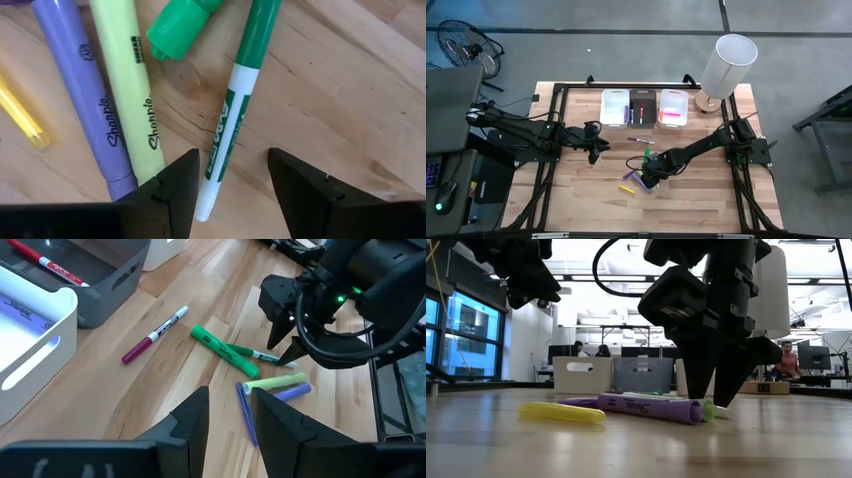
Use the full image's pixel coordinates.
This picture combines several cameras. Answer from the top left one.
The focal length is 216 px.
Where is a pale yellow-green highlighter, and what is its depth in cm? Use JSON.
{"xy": [126, 86], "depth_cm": 8.8}
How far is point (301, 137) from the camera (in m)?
0.096
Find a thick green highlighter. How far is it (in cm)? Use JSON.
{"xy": [177, 24], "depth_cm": 7.9}
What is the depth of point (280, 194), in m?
0.092
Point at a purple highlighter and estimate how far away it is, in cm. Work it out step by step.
Position in the image: (79, 92)
Endpoints: (72, 101), (104, 88)
Apparent size = √((104 - 72)² + (101 - 88)²) = 35 px
Actual size ≈ 1.5 cm
Depth = focal length × actual size / apparent size = 216 × 1.5 / 35 = 9.3 cm
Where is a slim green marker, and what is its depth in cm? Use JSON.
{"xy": [232, 105], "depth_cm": 8.6}
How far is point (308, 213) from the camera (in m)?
0.071
